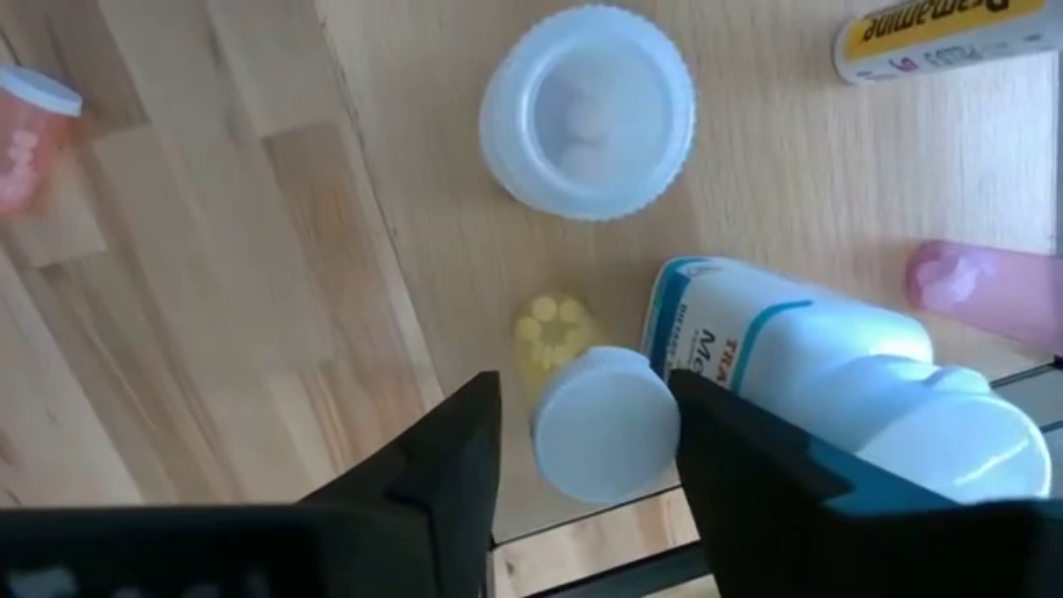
**The white cap at (x=607, y=421) narrower than 40 mm? Write 1 for yes and 0 for no.**
1

**which direction does the white cap at (x=607, y=421) need to be dragged to reach the white bottle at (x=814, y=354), right or left?**
Right

